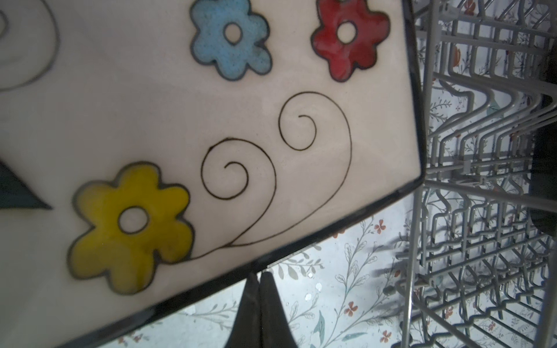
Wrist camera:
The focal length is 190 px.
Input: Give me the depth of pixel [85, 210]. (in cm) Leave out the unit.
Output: 7.8
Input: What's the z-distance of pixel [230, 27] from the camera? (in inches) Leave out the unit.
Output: 3.4
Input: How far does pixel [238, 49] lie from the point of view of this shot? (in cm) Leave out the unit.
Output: 8.7
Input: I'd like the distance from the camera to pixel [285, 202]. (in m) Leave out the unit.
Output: 0.097
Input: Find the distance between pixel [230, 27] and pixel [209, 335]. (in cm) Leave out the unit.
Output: 18.1
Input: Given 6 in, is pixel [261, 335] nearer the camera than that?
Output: Yes
